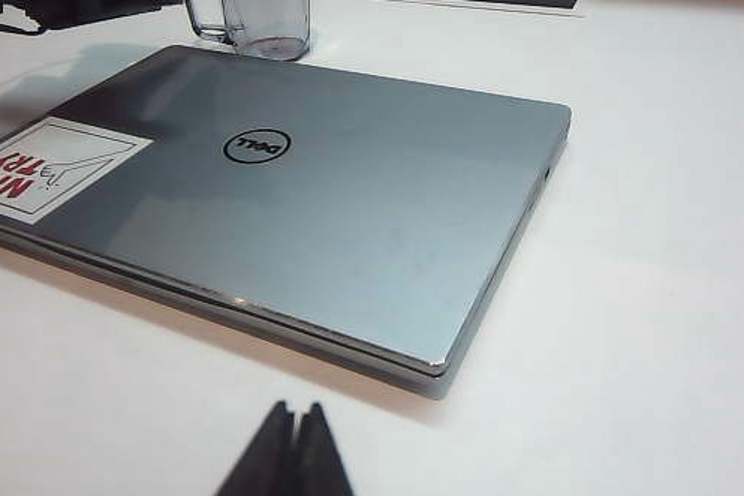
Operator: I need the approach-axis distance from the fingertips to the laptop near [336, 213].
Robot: Approx. 0.221 m.
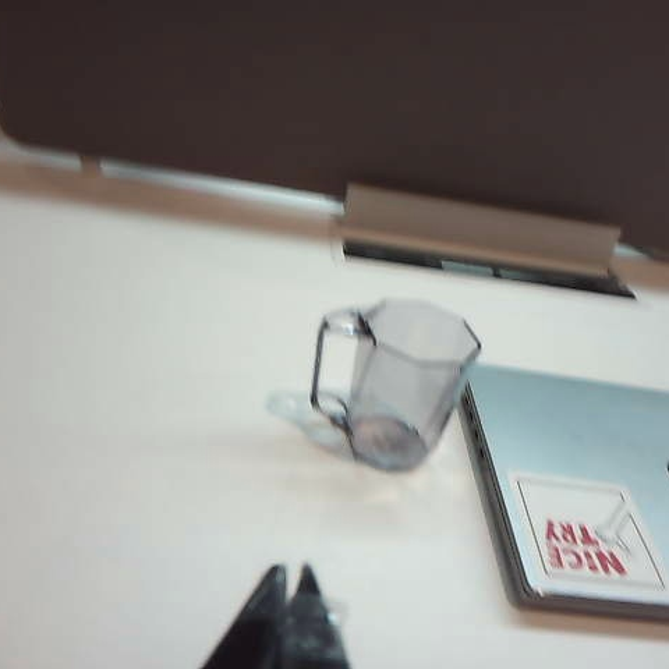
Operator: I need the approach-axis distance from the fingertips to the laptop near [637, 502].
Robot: Approx. 0.271 m.
